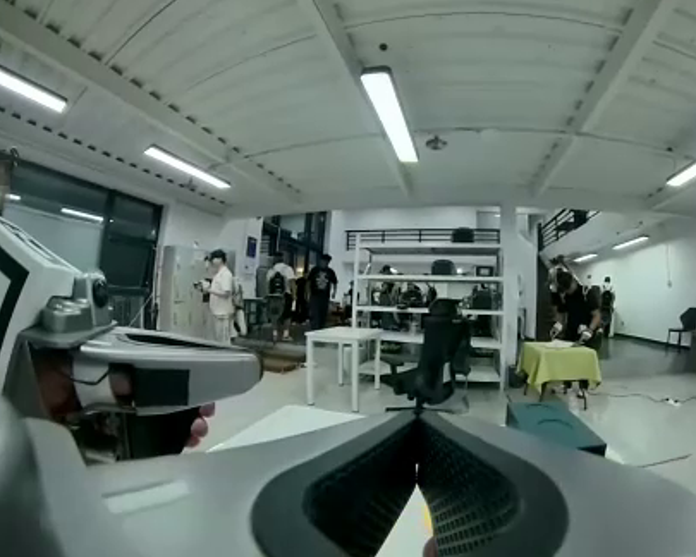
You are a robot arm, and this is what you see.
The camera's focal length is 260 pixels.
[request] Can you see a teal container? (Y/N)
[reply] Y
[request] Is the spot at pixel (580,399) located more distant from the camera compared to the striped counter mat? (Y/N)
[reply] I don't see a striped counter mat.
